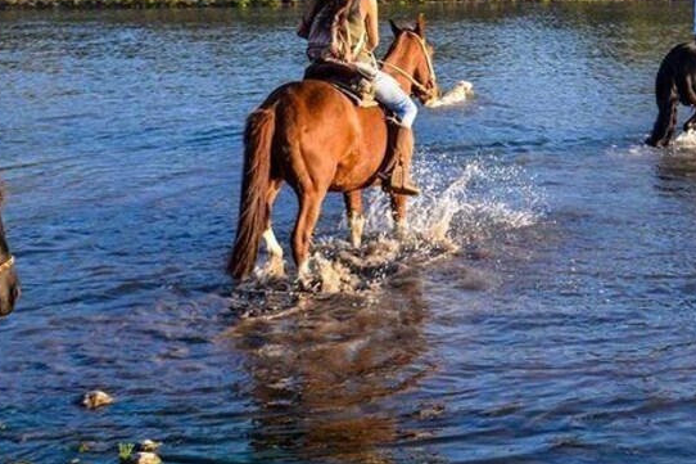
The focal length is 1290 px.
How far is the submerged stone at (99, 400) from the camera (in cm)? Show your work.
Endpoints: (80, 404), (112, 396)
Real size: about 20.3 cm
Size in the image = sqrt((112 - 80)^2 + (404 - 396)^2) = 33 px
Depth = focal length * real size / size in the image = 1290 * 20.3 / 33 = 793.5 cm
